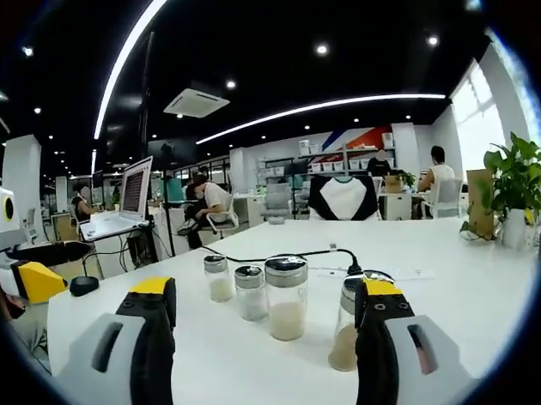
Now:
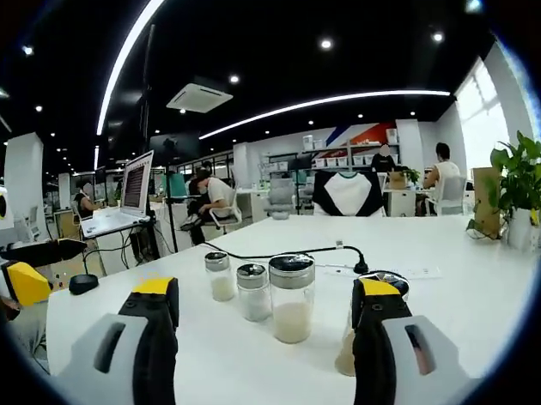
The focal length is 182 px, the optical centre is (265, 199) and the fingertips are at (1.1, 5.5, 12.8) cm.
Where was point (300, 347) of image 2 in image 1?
[294, 344]
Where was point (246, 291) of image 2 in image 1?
[244, 291]
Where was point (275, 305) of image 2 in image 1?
[271, 305]
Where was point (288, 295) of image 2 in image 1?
[282, 294]
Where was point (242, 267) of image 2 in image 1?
[239, 269]
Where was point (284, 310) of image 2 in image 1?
[279, 309]
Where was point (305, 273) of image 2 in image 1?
[298, 272]
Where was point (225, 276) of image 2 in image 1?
[223, 278]
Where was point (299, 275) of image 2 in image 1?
[292, 275]
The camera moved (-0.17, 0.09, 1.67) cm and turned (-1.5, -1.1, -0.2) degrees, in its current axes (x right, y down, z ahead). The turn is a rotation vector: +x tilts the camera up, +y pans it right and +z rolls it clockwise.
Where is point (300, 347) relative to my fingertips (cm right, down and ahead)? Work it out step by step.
Match in image 1: (294, 344)
Lens distortion: too large to triangulate
Estimated depth ≈ 17.3 cm
Right of the camera ≈ 4.5 cm
Down from the camera ≈ 19.0 cm
Offset = (right, down, depth) - fingertips = (4.5, 19.0, 17.3) - (1.1, 5.5, 12.8) = (3.4, 13.5, 4.5) cm
Between the fingers? no
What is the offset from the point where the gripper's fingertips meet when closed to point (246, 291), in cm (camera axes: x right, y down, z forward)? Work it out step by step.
Match in image 1: (244, 291)
Lens distortion: small
With the camera's turn undone = (244, 291) rotated by (1.5, 1.1, 0.2) degrees = (247, 285)
Disparity in y = 285 - 291 = -6 px, too small to triangulate
Estimated depth ≈ 23.0 cm
Right of the camera ≈ -2.6 cm
Down from the camera ≈ 12.8 cm
Offset = (right, down, depth) - fingertips = (-2.6, 12.8, 23.0) - (1.1, 5.5, 12.8) = (-3.7, 7.3, 10.2) cm
Between the fingers? no
